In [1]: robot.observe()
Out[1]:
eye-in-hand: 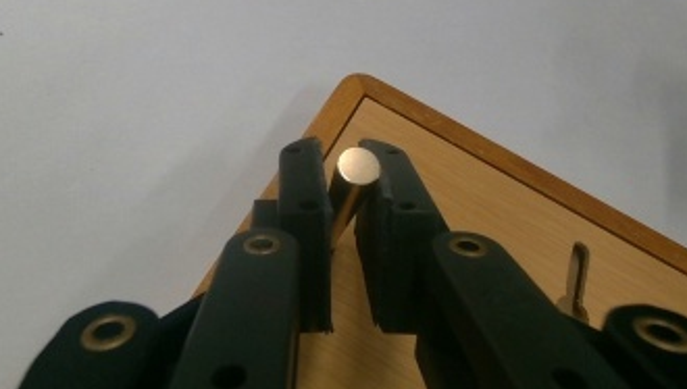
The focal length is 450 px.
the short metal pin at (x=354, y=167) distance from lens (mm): 88
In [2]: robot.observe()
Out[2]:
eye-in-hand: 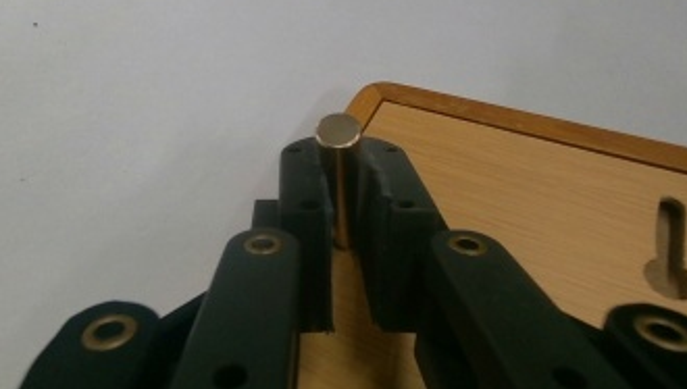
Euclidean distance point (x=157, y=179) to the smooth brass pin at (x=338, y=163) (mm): 61
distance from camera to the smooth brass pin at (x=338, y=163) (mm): 96
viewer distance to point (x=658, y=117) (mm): 229
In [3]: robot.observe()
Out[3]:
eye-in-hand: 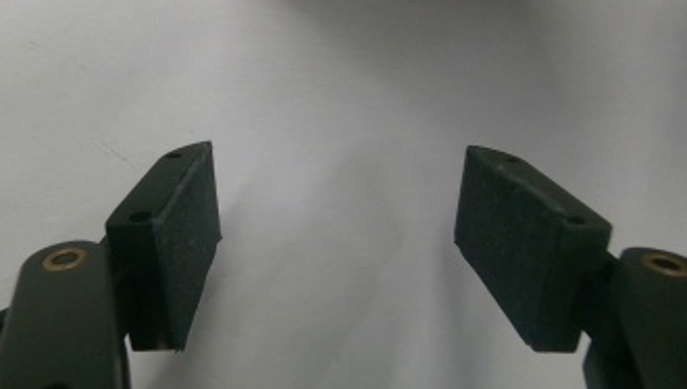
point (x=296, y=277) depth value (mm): 118
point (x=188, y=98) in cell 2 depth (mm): 142
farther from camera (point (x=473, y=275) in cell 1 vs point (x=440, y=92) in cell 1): point (x=440, y=92) in cell 1
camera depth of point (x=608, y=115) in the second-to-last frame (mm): 216
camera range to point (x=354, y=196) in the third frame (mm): 133
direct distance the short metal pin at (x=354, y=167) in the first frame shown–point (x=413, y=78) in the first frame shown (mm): 106
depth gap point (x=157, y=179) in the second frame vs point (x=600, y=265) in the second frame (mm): 23
